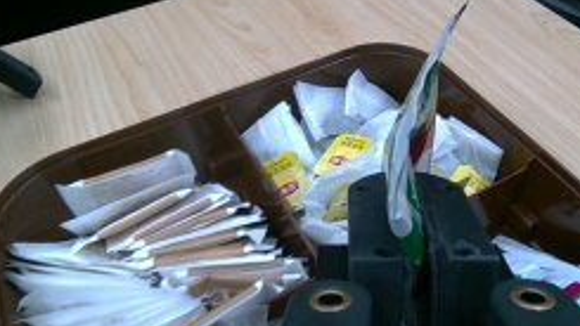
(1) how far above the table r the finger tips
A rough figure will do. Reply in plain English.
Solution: To bring its tips level with the table, the hand must descend 0.16 meters.
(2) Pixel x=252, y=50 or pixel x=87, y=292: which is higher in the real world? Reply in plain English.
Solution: Of pixel x=252, y=50 and pixel x=87, y=292, pixel x=87, y=292 is higher.
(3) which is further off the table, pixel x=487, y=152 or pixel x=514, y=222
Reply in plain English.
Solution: The one that's higher is pixel x=487, y=152.
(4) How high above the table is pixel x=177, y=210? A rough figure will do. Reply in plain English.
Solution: Pixel x=177, y=210 is 0.04 meters above the table.
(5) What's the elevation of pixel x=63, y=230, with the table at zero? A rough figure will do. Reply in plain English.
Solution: Measured up from the table, pixel x=63, y=230 is at 0.03 meters.
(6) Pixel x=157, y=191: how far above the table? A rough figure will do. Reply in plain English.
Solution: Measured up from the table, pixel x=157, y=191 is at 0.04 meters.
